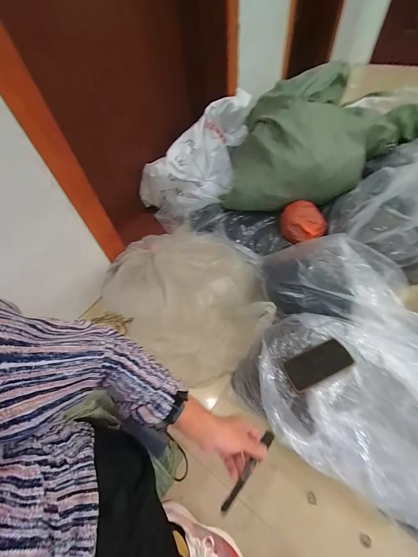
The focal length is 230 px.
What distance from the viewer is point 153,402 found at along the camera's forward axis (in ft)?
1.093

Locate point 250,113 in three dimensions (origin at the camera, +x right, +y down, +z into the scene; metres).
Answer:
(0.203, -0.810, 1.151)

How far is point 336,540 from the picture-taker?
526 mm

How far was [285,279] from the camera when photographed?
2.411 ft

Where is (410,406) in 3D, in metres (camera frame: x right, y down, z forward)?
(0.425, 0.269, 0.493)

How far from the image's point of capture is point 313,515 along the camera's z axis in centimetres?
55.6

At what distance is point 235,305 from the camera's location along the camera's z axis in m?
0.791

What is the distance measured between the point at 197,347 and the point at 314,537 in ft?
1.679

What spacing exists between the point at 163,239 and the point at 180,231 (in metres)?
0.116

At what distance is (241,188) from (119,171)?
542mm

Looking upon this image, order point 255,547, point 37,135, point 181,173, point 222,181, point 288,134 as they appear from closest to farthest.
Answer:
point 255,547 → point 37,135 → point 288,134 → point 181,173 → point 222,181

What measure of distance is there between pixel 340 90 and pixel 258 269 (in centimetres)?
95.8

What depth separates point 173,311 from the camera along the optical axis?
71.8 cm

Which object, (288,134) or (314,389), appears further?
(288,134)

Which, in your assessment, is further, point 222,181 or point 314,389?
point 222,181

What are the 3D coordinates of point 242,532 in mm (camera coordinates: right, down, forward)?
(79, 601, 554)

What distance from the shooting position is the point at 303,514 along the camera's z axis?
1.842 ft

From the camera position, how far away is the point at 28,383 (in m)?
0.174

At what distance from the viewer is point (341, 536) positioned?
0.528 metres

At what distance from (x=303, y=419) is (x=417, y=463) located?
20.3cm

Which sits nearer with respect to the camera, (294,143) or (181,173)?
(294,143)

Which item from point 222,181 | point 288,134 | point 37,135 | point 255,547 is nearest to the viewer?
point 255,547

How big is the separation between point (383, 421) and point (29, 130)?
122.4cm
